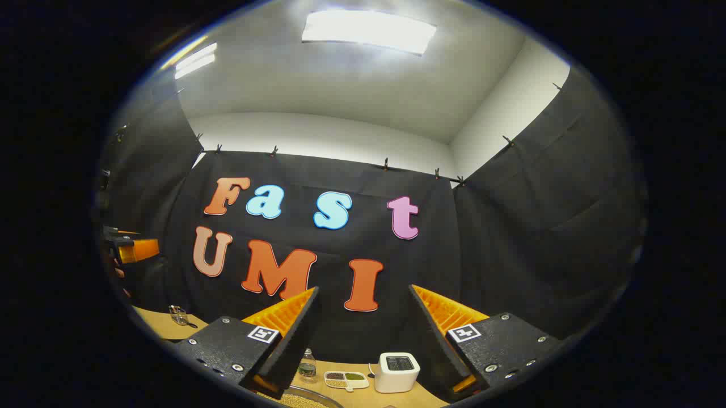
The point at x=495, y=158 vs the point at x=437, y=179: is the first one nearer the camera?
Yes.
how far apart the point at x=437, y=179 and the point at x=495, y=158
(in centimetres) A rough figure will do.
Approximately 38 centimetres.
